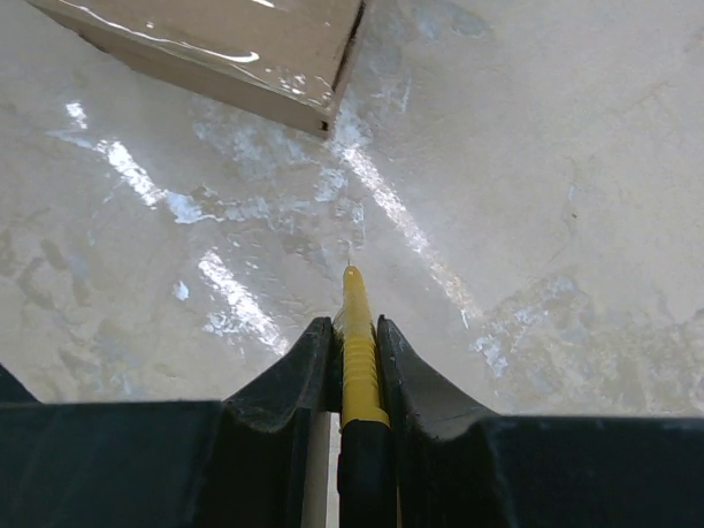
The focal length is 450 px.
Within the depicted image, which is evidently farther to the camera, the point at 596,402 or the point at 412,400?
the point at 596,402

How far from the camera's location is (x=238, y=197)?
0.846 ft

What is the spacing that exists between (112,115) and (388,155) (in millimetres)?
153

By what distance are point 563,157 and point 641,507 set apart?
0.272m

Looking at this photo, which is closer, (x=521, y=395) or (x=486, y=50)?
(x=486, y=50)

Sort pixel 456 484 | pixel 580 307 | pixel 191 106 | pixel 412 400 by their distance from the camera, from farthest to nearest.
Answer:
pixel 580 307 > pixel 191 106 > pixel 412 400 > pixel 456 484

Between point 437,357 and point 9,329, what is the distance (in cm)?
25.1

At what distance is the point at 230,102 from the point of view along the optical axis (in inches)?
9.67

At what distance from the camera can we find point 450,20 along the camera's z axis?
9.95 inches

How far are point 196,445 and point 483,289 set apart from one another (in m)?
0.258

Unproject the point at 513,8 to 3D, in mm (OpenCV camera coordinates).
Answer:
(91, -144, 254)

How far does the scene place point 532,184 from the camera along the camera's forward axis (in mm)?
268

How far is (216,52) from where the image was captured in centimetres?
15.1

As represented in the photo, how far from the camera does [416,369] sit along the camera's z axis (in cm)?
9.7

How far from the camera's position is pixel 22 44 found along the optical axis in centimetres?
24.0

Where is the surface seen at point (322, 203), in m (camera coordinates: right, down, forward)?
(-0.017, -0.035, 0.261)

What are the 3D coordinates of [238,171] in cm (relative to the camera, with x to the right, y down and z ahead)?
(-6.4, -5.2, 25.6)

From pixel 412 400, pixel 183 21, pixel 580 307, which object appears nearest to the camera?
pixel 412 400

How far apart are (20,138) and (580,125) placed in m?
0.316

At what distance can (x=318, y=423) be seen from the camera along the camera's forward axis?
84 millimetres

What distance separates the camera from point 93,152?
0.250m

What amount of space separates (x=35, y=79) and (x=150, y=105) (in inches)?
2.37
